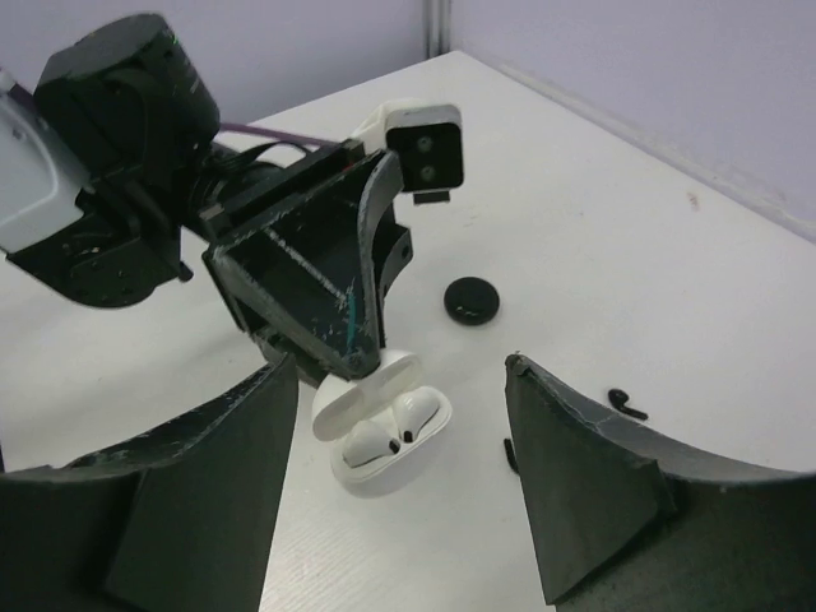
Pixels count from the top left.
Q: What does the white earbud located at (370, 443) measure across, in centimeters?
A: ~1.6 centimetres
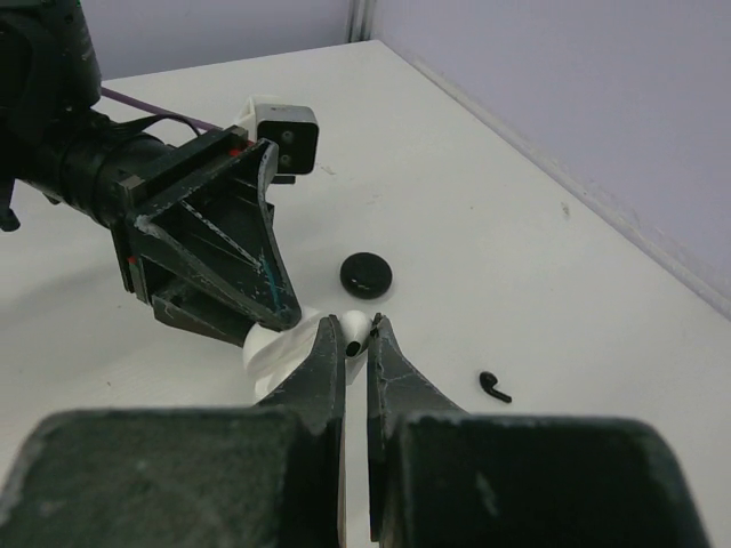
Q: What does the black disc located at (367, 276) measure across, in centimeters?
A: ~4.8 centimetres
